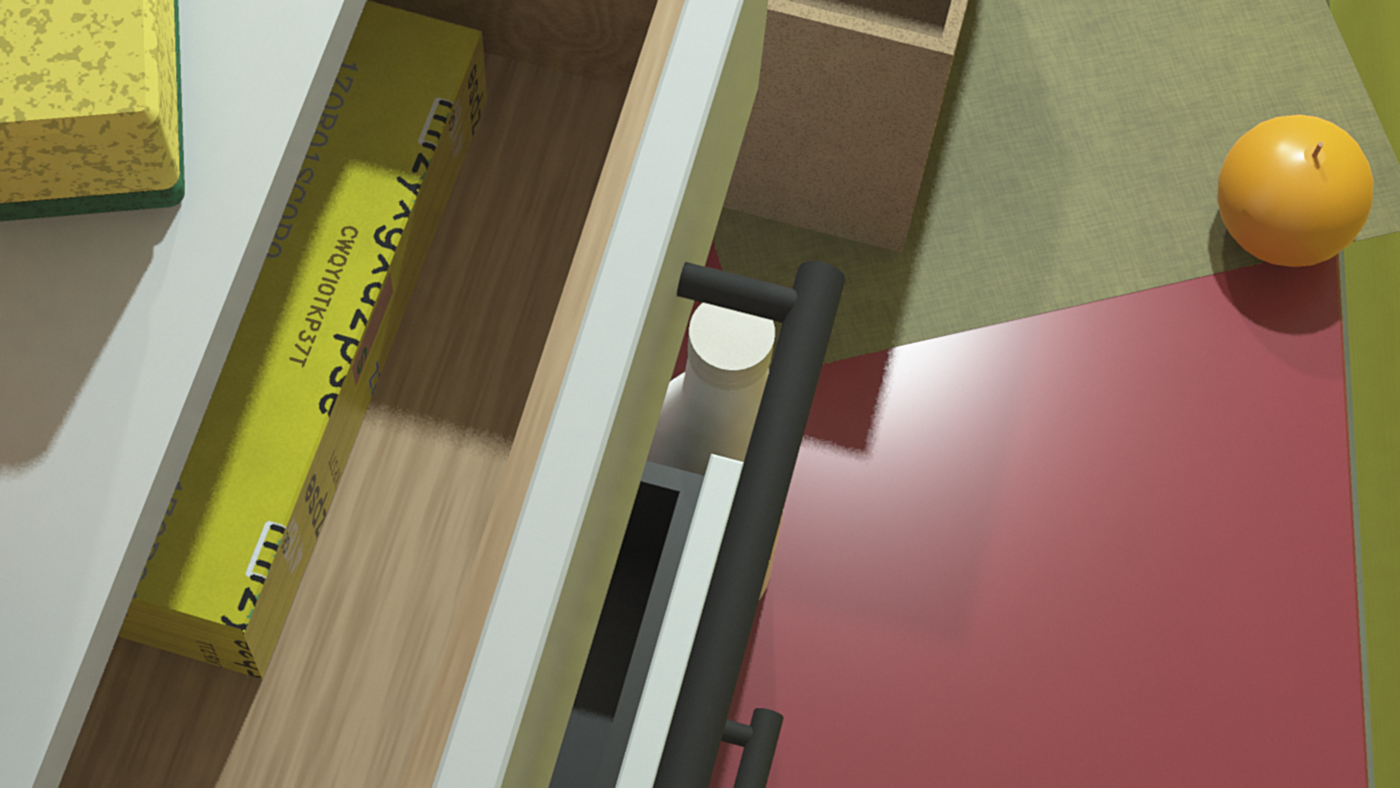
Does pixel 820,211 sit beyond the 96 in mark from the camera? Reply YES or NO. NO
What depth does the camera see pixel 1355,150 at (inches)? 42 in
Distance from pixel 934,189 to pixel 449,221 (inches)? 22 in
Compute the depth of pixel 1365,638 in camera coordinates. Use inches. 71 in
